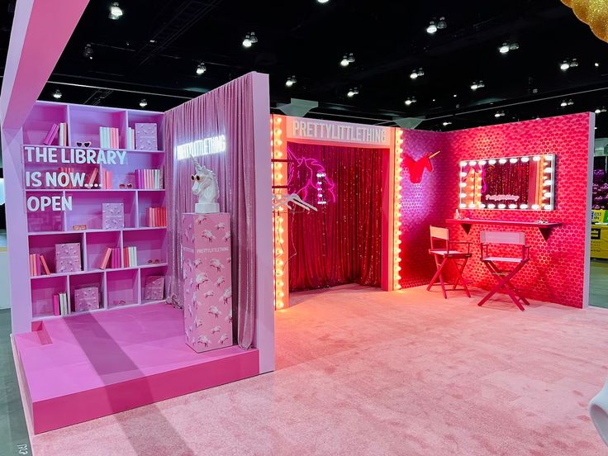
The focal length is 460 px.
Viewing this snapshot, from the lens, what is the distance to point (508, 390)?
3553 millimetres

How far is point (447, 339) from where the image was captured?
15.7ft

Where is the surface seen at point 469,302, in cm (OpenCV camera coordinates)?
(229, 103, 639)

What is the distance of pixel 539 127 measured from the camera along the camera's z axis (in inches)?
253

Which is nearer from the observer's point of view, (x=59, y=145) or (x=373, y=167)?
(x=59, y=145)

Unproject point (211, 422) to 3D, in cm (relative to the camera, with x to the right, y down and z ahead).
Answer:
(-62, 131, 311)

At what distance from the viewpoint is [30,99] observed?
137 inches

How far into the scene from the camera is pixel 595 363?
4094 mm

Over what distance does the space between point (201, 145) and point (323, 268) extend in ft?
10.9

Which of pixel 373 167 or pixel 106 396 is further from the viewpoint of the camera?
pixel 373 167

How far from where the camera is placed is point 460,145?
7.41 m

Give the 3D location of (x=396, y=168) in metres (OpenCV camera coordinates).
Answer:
(1.42, -0.90, 7.05)

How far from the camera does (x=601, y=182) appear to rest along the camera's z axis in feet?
42.8

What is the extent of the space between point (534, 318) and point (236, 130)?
417 centimetres

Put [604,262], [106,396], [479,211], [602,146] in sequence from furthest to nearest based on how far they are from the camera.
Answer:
[602,146], [604,262], [479,211], [106,396]

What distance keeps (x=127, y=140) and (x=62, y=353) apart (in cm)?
268

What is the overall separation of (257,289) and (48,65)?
7.19ft

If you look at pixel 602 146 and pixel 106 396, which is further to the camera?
pixel 602 146

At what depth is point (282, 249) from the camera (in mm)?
6066

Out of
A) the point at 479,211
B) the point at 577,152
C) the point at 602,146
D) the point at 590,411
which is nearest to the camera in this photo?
the point at 590,411

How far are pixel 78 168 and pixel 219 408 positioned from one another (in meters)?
3.56

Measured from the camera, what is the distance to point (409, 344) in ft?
15.3

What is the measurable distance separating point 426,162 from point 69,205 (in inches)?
200
